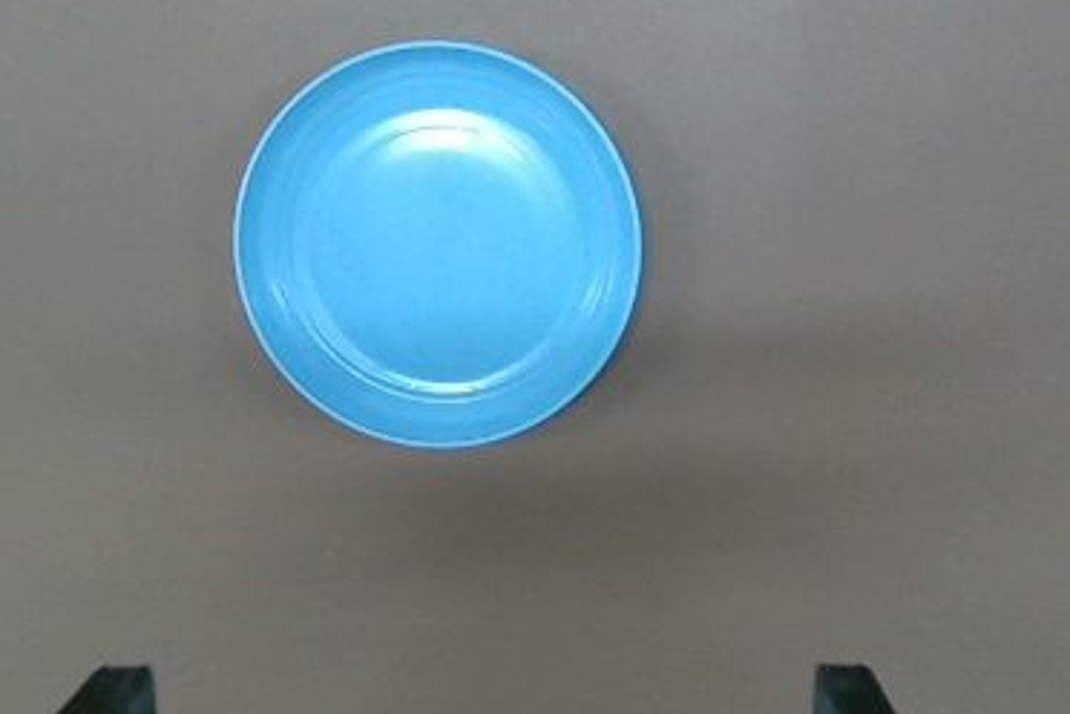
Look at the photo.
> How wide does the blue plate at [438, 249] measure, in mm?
198 millimeters.
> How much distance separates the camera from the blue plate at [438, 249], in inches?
22.0 inches.
